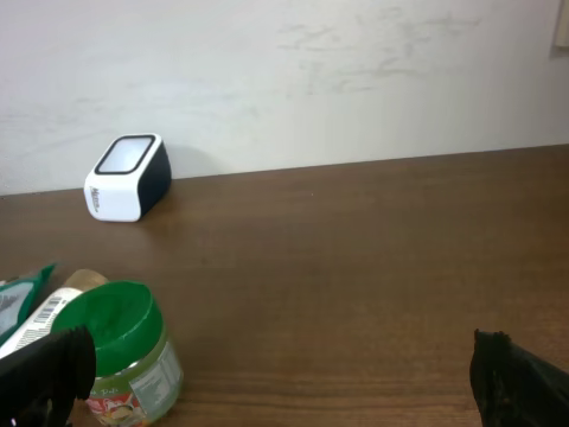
remaining TCP advance to the barcode at (42,316)? In inches, please. A rough figure will do. Return JSON.
=> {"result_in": 7}
The jar — how much sideways and how much up or down to line up? In inches, please. A rough figure will do. Return JSON. Use signs: + is right and down.
=> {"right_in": -3, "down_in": 5}
Estimate how far the barcode at (42,316) sits to the left or right of the gripper tips. In inches, please. A rough figure will do. Return JSON. Count right as positive.
=> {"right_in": -8}
